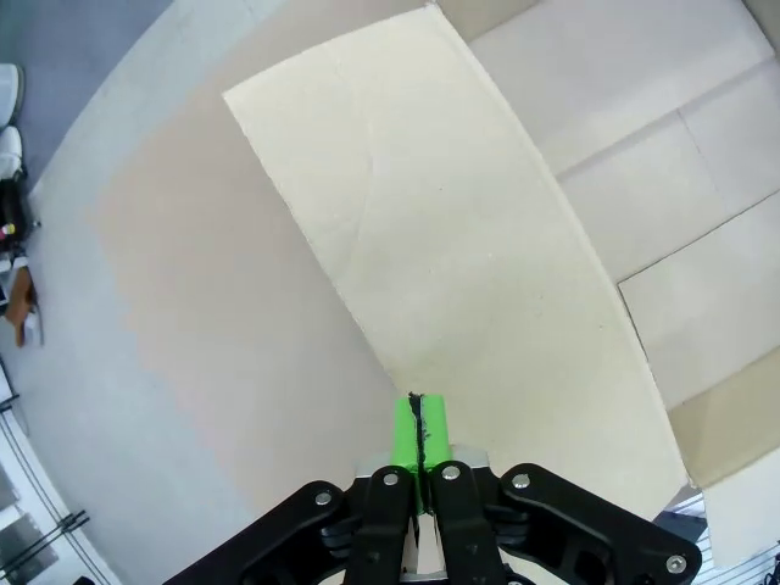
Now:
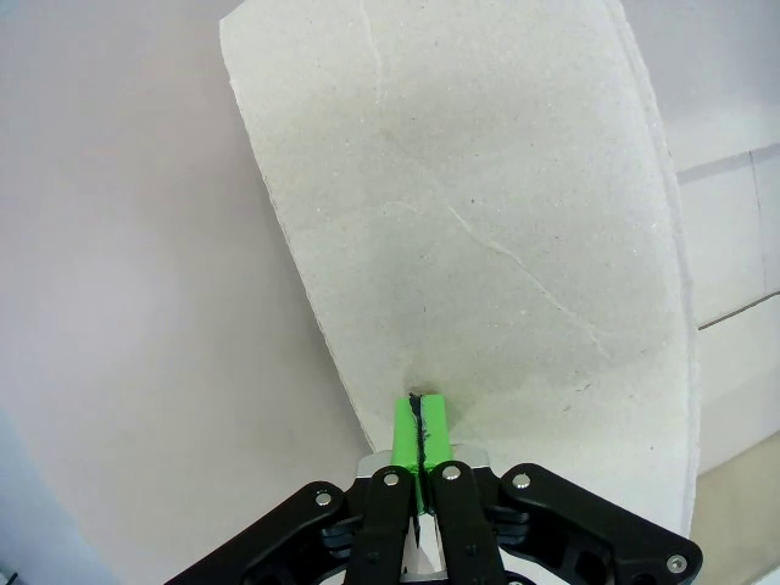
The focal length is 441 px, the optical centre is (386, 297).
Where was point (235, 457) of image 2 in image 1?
[359, 406]
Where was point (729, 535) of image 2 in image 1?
[739, 423]
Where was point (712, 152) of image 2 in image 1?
[637, 123]
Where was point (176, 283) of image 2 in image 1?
[307, 290]
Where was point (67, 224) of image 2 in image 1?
[227, 267]
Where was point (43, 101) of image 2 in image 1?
[193, 191]
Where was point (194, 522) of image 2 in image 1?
[333, 469]
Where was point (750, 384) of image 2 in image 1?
[738, 294]
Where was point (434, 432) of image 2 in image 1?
moved
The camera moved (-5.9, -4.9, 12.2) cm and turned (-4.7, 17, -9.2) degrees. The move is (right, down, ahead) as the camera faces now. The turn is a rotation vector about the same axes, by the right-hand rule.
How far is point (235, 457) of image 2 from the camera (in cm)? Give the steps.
In image 1: (359, 406)
Lens distortion: too large to triangulate
Estimated depth ≈ 26.1 cm
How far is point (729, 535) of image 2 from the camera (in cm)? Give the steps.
In image 1: (739, 423)
Lens distortion: too large to triangulate
Estimated depth ≈ 18.9 cm
